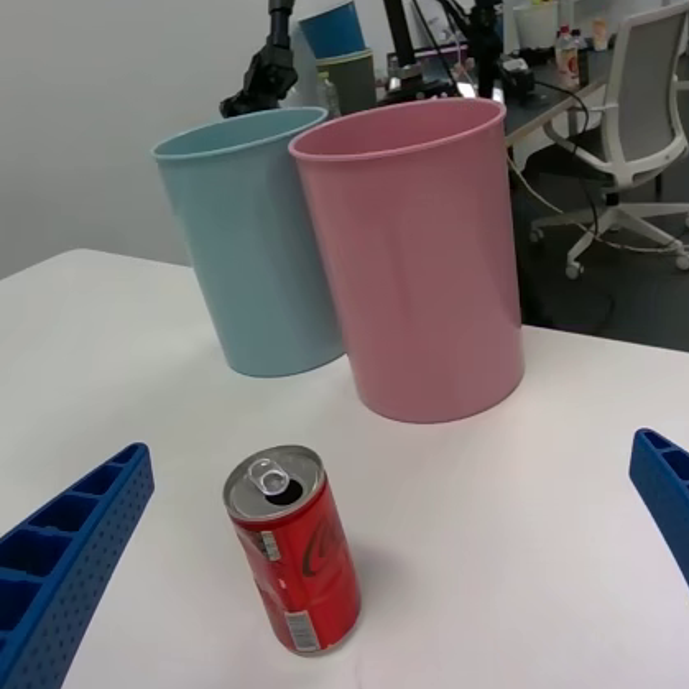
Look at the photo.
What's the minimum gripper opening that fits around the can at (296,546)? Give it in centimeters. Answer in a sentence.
The estimated width of the can at (296,546) is 5.0 centimeters.

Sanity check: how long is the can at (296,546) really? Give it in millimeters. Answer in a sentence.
The true length of the can at (296,546), not its pixel size, is 117 millimeters.

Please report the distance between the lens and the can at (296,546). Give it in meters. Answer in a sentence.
The can at (296,546) sits 0.314 meters from the camera.

